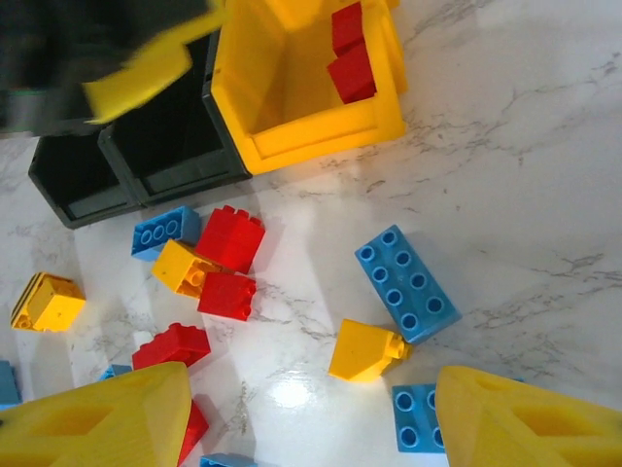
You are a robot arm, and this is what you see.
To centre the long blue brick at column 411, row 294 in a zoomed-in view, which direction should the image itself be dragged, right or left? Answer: Left
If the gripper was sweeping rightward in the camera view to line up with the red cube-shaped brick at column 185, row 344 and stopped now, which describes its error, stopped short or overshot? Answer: Overshot
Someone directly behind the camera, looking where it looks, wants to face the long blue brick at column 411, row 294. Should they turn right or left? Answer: Right
